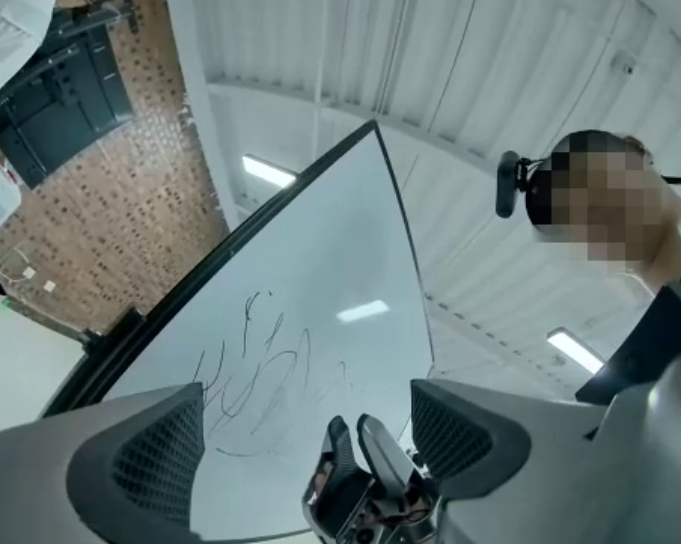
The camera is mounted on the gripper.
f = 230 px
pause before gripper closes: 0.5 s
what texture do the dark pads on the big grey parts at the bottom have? they have a mesh-like grid texture.
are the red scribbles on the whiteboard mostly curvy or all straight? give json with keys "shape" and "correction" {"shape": "mostly curvy", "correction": "the scribbles are black, not red"}
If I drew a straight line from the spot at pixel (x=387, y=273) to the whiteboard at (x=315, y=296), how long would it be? 0.9ft.
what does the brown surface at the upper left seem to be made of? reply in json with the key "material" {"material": "brick"}
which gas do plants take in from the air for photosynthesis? plants take in carbon dioxide.
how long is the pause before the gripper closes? the pause is 0.5 s.
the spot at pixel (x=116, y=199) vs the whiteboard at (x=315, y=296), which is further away The spot at pixel (x=116, y=199).
